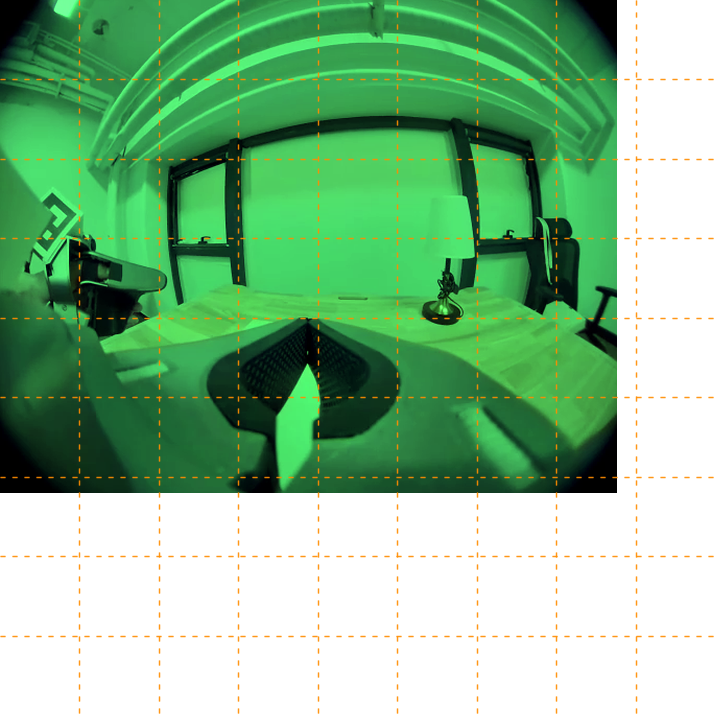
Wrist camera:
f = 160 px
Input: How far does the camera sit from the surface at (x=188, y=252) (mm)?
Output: 1271 millimetres
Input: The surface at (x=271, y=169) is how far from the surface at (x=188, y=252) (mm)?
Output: 1070 millimetres
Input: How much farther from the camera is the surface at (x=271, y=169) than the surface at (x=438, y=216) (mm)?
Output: 687 millimetres
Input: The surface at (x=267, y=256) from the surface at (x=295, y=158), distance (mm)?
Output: 702 millimetres
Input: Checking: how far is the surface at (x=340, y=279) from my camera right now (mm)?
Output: 995 millimetres
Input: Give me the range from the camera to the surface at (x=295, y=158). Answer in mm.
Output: 986 millimetres
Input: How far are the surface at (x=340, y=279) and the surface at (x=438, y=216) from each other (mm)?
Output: 726 millimetres
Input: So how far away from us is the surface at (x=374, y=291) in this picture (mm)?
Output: 947 millimetres
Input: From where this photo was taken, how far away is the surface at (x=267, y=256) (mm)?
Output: 1106 millimetres
